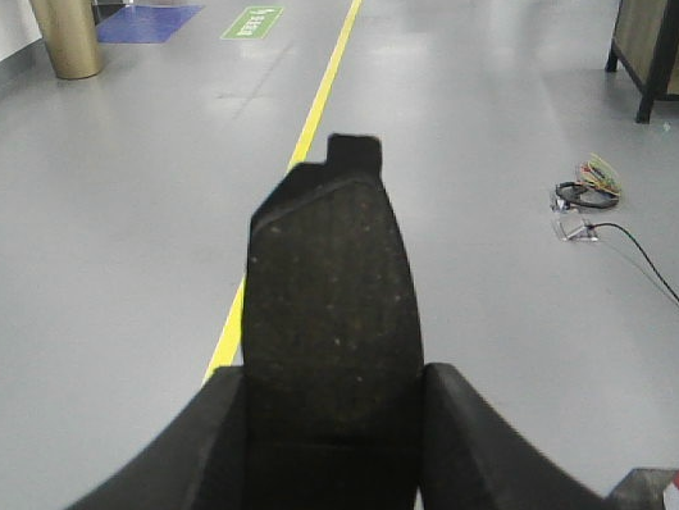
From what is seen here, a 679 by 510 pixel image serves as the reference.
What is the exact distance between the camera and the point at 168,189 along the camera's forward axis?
2330 millimetres

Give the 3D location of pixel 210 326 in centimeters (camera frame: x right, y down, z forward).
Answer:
(-34.5, 19.1, 168.8)

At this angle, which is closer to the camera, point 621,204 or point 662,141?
point 621,204

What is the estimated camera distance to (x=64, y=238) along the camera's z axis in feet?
6.831

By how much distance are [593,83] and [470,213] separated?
1.367m

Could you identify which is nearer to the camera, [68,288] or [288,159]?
[68,288]

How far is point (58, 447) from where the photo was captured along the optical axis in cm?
137.9

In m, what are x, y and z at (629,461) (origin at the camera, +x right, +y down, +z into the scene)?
(0.596, 0.426, 1.314)

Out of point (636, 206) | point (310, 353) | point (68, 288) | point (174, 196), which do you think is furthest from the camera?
point (174, 196)

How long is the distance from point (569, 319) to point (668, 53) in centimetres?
143.2

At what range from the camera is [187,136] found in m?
2.722

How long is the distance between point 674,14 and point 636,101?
1.614ft

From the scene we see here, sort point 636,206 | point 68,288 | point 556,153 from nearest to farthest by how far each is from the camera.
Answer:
point 68,288, point 636,206, point 556,153

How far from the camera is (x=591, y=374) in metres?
1.515

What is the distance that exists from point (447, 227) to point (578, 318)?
53.8 cm

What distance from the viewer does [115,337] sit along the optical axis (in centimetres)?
166.9

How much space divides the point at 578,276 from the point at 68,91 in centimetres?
267.5

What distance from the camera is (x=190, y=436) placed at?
9.3 centimetres

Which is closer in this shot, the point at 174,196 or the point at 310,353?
the point at 310,353

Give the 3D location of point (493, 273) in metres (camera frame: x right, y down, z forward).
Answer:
(0.451, 0.055, 1.853)

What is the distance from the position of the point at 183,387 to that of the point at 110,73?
2.516 meters

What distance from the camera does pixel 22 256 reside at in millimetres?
2001

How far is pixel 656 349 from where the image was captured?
1580 millimetres
